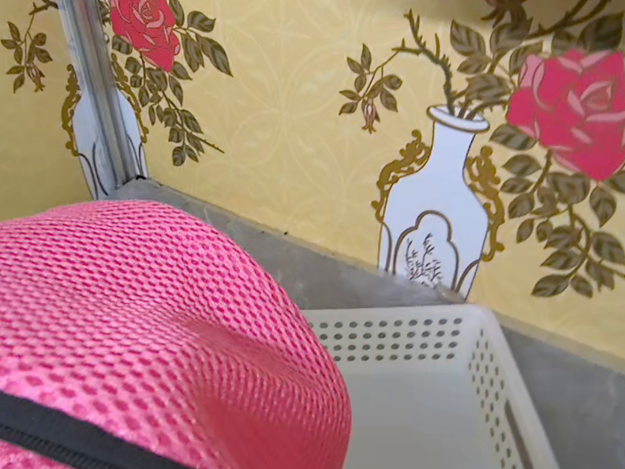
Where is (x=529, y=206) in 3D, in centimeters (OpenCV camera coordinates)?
(22.6, -2.5, 58.9)

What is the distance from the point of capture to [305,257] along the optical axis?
2.406 ft

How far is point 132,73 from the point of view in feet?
2.627

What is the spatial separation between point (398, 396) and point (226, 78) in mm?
436

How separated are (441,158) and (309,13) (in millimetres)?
210

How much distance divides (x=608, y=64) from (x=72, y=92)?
0.704 meters

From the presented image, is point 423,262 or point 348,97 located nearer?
point 348,97

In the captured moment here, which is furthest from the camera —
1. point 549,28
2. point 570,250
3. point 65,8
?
point 65,8

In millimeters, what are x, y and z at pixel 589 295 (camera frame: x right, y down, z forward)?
(294, 64, 599)

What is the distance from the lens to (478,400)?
20.53 inches

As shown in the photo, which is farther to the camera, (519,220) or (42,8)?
(42,8)

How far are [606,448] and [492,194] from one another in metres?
0.258

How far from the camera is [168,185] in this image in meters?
0.873

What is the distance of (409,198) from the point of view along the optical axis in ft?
2.150

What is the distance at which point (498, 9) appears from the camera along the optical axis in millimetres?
522

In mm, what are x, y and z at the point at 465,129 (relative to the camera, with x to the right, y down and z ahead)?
(157, -100, 587)

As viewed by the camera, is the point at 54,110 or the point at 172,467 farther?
the point at 54,110

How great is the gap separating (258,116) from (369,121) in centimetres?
16.0

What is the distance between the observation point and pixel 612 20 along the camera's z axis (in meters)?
0.483

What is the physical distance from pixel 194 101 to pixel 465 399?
0.510 meters

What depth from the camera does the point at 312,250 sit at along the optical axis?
0.740 meters

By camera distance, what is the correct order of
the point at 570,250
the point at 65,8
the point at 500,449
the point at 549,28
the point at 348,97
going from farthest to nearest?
the point at 65,8 → the point at 348,97 → the point at 570,250 → the point at 549,28 → the point at 500,449

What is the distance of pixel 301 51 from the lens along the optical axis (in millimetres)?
643
